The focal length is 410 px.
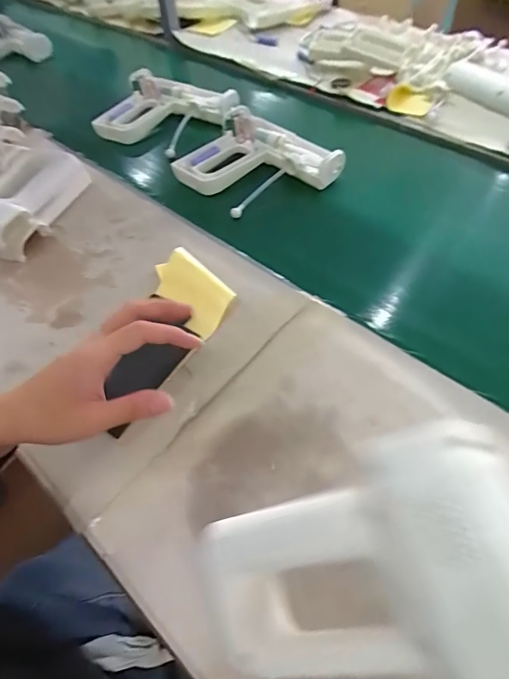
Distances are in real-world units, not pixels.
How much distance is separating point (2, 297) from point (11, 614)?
36.4 cm

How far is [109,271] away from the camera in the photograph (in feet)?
1.80

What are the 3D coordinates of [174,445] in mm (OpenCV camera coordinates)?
(-80, 106, 408)

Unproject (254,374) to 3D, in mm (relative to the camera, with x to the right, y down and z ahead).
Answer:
(0, 37, 443)

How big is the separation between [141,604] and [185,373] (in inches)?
8.48

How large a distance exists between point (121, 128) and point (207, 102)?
0.563ft

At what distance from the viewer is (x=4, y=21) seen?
3.496 feet

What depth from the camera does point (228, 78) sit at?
93.3 cm

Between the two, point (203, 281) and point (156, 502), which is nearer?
point (156, 502)

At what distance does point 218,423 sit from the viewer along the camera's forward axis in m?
0.42

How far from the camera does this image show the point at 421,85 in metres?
0.75

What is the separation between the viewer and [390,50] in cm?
75.8

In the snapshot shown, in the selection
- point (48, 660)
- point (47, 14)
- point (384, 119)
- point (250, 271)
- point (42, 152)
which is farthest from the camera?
point (47, 14)

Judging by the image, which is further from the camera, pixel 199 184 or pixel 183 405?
pixel 199 184

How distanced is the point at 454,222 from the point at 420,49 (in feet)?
1.36

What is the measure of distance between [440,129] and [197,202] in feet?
1.42

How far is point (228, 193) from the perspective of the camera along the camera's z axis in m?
0.64

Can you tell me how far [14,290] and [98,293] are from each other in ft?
0.39

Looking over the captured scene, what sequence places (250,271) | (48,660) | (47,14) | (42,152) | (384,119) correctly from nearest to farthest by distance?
(48,660)
(250,271)
(42,152)
(384,119)
(47,14)

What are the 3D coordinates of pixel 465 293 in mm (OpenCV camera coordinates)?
(323, -70, 626)

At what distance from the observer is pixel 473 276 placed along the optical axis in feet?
2.05

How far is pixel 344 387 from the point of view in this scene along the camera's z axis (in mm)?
421
